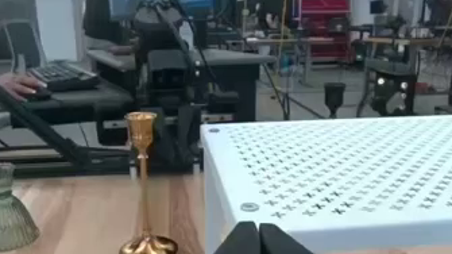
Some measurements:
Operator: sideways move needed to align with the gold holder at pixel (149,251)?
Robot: 9 cm to the left
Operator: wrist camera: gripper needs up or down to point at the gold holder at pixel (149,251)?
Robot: down
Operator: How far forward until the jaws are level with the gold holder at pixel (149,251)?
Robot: approx. 32 cm
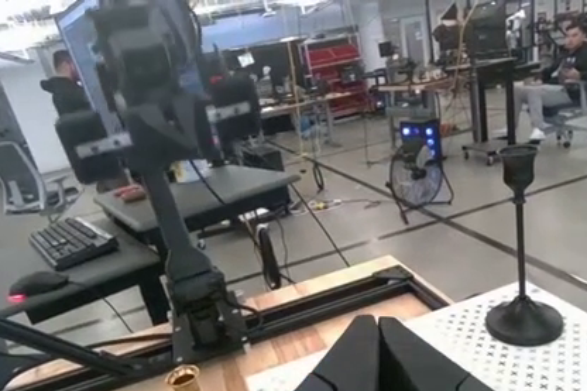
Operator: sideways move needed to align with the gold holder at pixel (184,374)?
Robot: 16 cm to the left
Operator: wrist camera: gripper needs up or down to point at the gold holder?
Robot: down
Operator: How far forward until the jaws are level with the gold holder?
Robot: approx. 29 cm
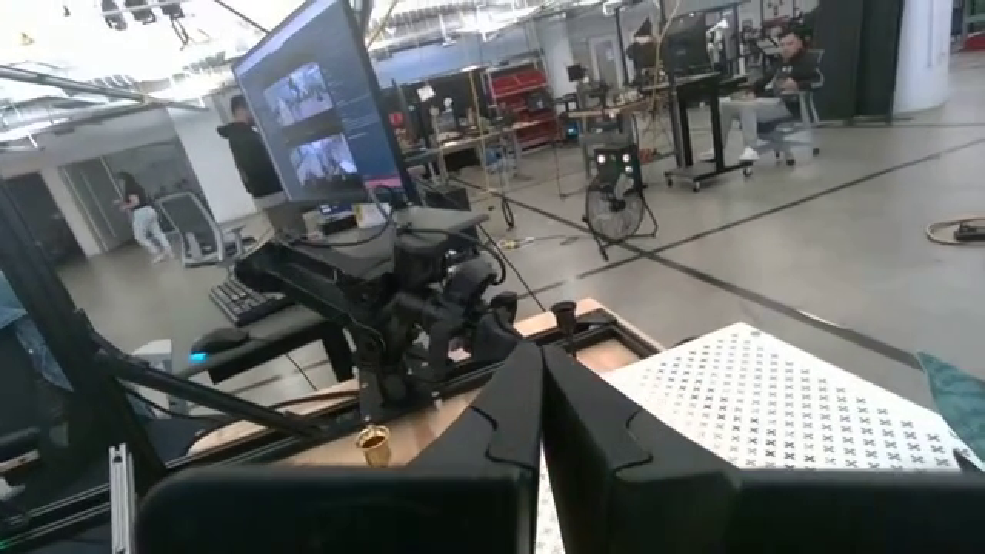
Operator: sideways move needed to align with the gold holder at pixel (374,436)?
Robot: 12 cm to the left
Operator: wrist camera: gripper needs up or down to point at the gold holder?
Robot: down
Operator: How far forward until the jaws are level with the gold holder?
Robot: approx. 29 cm
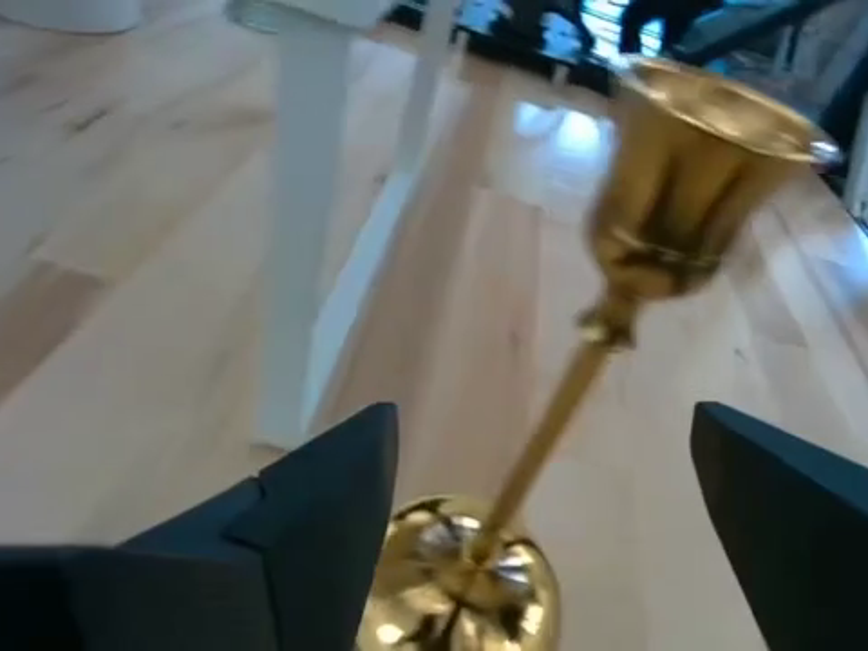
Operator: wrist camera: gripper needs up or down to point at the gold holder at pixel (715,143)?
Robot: up
